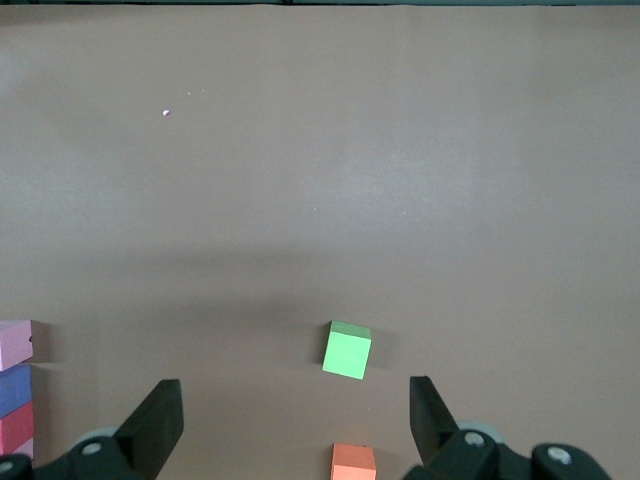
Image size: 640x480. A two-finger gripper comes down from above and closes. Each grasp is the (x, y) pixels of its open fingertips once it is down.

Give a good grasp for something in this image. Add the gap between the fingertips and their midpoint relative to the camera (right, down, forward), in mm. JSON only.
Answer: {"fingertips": [[319, 341], [371, 353]], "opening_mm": 80, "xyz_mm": [35, 160, 583]}

